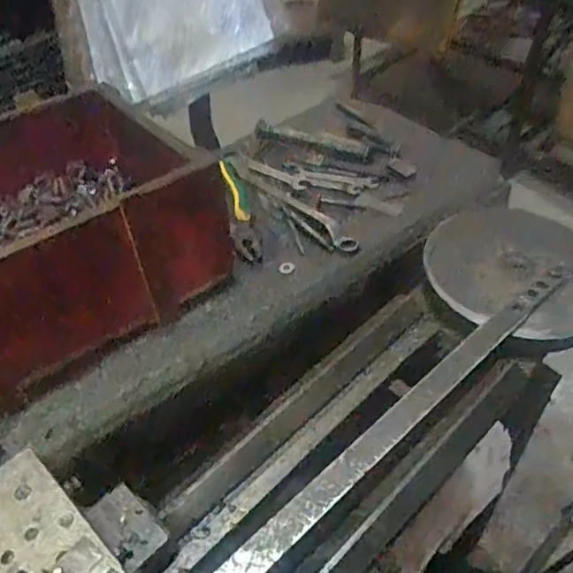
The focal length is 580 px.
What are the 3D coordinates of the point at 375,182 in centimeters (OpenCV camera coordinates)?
(12.1, -14.1, 79.2)

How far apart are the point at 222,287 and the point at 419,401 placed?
26.5 cm

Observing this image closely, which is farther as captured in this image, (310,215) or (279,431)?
(310,215)

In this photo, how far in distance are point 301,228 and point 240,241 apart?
3.09 inches

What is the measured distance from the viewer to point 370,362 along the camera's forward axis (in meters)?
0.569

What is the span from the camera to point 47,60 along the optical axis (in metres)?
0.711

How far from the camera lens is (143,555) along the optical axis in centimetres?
42.8

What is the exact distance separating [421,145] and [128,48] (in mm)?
456

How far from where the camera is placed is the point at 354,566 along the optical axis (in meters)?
0.541

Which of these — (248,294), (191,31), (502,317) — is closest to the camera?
(502,317)

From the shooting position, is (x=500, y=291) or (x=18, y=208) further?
(x=18, y=208)

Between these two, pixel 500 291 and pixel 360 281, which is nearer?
pixel 500 291

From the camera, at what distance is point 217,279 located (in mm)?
661

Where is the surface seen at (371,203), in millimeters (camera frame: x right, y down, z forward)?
(112, -108, 763)

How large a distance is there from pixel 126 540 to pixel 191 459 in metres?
0.139

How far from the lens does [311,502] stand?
0.444 m

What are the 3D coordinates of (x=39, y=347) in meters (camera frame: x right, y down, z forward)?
(-0.242, 0.060, 0.572)

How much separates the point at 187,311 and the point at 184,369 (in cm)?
6.4

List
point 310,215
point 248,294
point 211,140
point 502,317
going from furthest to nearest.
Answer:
1. point 211,140
2. point 310,215
3. point 248,294
4. point 502,317

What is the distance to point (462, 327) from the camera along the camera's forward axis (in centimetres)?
59.2

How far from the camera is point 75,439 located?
551 millimetres

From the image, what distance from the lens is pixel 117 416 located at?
0.569 meters

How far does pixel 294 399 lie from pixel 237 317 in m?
0.140
